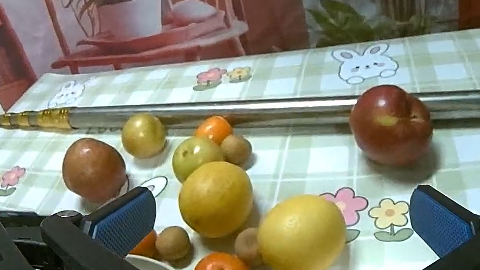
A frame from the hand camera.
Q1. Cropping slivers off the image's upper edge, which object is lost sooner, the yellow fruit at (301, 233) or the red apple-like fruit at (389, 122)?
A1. the red apple-like fruit

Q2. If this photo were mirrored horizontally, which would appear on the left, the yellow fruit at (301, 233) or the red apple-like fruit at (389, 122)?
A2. the red apple-like fruit

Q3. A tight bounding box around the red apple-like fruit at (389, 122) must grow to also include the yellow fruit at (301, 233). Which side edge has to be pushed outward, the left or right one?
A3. left

